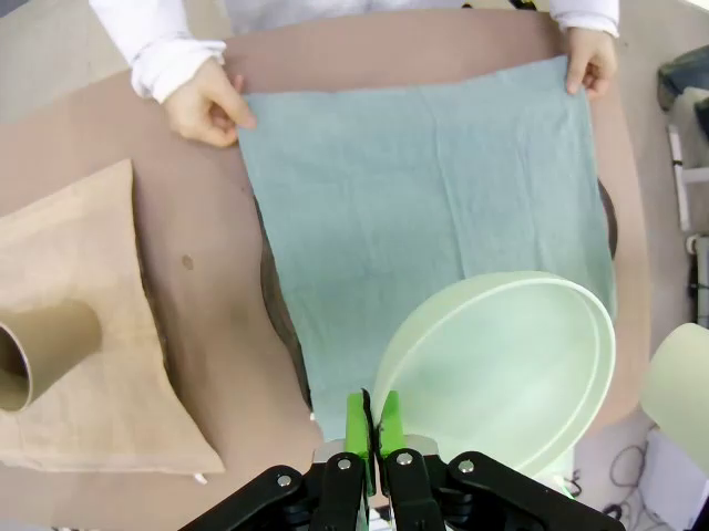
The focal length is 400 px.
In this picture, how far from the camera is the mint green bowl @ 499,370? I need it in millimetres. Depth: 184 mm.
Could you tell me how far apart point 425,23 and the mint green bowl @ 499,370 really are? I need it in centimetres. About 42.1 cm.
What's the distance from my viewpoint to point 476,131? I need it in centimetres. Roughly 41.8 cm from the viewpoint.
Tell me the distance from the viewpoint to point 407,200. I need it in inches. Roughly 16.4 in.
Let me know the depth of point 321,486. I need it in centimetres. That's 9.6 cm.
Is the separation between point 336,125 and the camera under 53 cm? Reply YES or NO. YES
